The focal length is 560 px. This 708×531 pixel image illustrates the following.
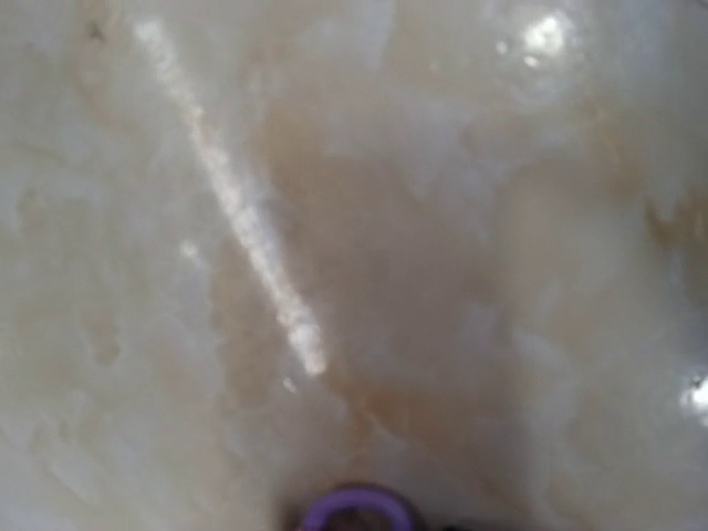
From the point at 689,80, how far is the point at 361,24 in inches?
1.90

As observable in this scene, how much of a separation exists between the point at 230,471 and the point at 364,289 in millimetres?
43

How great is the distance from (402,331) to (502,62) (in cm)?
4.3

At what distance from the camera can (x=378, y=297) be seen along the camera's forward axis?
8.7cm

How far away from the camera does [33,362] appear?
10.4 cm

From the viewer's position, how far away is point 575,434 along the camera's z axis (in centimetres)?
8.5

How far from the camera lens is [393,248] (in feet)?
0.278

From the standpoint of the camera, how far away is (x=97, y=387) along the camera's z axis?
101 millimetres

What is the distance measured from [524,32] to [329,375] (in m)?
0.060

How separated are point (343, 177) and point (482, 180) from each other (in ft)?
0.068

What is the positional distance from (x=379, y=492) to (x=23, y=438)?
3.03 inches

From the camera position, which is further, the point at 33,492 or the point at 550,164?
the point at 33,492

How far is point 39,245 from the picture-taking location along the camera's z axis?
0.098 m

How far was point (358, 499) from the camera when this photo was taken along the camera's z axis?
3.71 inches

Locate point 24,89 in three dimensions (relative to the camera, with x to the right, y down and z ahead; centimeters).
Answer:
(-5.9, -3.2, 9.2)

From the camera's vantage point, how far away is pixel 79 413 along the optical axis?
10.4cm

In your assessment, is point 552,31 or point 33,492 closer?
point 552,31

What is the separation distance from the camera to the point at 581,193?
7.8 cm

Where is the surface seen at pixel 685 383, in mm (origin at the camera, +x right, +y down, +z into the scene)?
(53, 18, 80)

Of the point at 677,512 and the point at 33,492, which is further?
the point at 33,492

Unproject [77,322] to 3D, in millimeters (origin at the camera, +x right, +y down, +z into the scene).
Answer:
(-51, 11, 99)
